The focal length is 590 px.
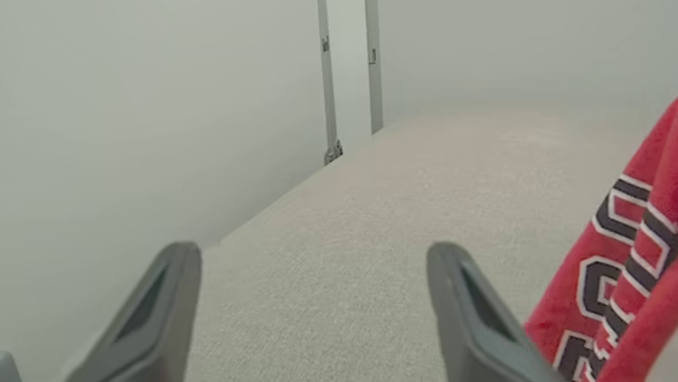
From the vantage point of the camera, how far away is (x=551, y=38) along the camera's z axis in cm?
123.2

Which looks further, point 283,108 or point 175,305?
point 283,108

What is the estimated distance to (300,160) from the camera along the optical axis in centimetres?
142.6

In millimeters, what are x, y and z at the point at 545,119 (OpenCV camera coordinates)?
(359, -124, 1031)

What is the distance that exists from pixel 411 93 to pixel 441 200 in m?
0.775

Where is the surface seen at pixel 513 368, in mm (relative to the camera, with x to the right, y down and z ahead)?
(22, 23, 75)

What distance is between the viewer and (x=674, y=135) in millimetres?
198

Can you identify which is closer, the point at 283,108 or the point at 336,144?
the point at 283,108

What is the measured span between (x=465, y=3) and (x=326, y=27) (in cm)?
34.2

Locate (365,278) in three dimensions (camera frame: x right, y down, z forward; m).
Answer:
(0.024, 0.077, 0.511)

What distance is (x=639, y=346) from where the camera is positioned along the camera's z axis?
0.620 ft

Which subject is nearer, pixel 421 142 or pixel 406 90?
pixel 421 142

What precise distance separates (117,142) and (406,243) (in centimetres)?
50.1

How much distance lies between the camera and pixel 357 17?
139.9 cm

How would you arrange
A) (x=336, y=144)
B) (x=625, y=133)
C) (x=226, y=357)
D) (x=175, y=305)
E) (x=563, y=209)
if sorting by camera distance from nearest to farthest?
(x=175, y=305) < (x=226, y=357) < (x=563, y=209) < (x=625, y=133) < (x=336, y=144)

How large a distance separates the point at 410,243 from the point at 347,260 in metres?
0.065

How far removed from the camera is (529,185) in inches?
27.46

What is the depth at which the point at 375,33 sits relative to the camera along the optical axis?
1.390 meters

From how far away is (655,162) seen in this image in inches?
8.10

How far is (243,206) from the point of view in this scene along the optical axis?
3.911 feet

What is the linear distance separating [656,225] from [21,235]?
2.363 ft

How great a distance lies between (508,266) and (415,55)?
94.2cm

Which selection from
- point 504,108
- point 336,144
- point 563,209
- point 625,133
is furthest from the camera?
point 336,144
